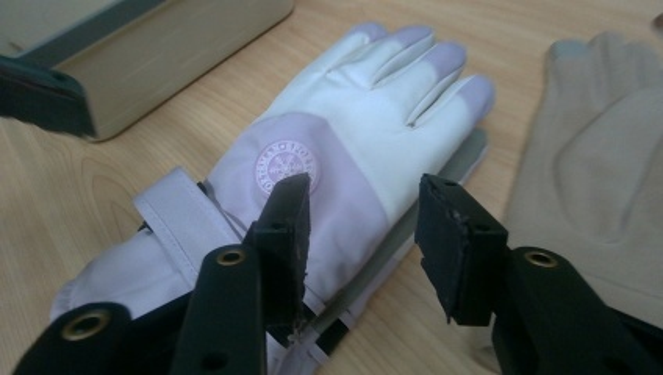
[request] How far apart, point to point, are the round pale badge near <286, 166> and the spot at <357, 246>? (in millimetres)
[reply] 45 mm.
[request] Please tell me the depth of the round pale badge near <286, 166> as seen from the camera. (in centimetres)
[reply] 14.8 cm.
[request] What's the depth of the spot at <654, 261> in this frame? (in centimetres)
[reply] 17.1 cm.
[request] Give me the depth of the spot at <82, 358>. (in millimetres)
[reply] 44 mm.
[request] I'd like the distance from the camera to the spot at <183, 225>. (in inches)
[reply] 5.7 in.
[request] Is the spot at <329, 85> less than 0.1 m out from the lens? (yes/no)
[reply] No.
